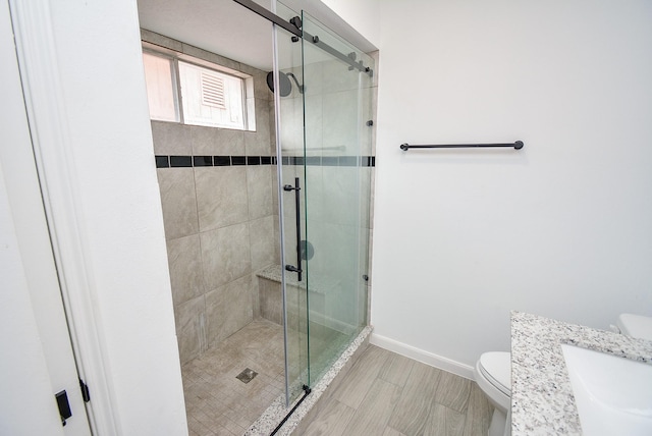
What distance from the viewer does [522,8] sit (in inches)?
55.5

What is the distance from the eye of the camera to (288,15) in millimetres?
1228

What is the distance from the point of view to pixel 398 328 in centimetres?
211

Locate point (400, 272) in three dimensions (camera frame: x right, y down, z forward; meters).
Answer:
(0.55, 0.40, 2.02)

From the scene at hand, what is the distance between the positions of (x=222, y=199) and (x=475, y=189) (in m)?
1.77

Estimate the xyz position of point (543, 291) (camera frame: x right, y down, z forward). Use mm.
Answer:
(1241, 421, 1575)

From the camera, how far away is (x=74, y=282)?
57 cm

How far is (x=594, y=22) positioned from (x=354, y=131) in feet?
4.08

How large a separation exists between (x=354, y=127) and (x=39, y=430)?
1.80 metres

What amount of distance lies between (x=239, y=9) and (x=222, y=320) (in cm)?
211

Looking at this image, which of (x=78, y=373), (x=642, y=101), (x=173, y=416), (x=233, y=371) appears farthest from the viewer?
(x=233, y=371)

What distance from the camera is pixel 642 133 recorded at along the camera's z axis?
49.5 inches

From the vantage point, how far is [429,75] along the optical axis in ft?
5.56

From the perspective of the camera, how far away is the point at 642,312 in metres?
1.35

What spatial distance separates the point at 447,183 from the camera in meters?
1.75

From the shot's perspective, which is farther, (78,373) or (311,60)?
(311,60)

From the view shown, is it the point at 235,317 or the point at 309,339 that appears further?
the point at 235,317

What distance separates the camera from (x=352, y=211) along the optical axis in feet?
6.39

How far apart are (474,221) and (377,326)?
1.10 meters

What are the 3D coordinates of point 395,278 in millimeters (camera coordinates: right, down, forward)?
(518, 450, 2049)

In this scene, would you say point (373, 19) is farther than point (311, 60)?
Yes

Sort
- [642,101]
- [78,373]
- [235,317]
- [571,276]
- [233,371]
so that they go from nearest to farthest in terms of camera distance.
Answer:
1. [78,373]
2. [642,101]
3. [571,276]
4. [233,371]
5. [235,317]

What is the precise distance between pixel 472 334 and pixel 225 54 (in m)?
2.61
